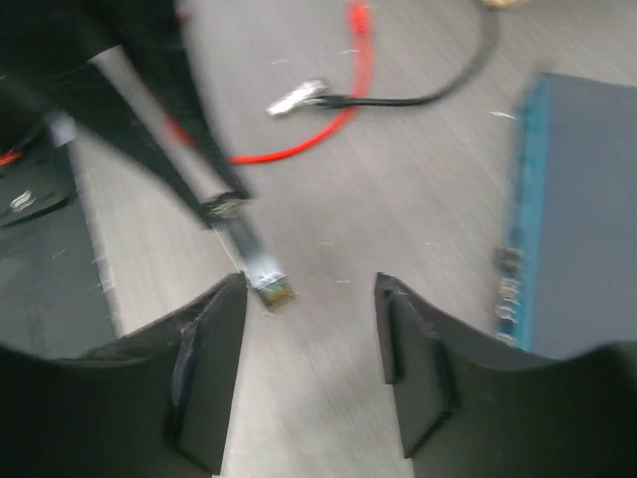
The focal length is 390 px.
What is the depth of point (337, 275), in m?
0.305
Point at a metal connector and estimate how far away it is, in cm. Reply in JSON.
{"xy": [311, 89], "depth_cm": 37.4}
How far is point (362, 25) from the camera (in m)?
0.402
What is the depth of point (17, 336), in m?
0.300
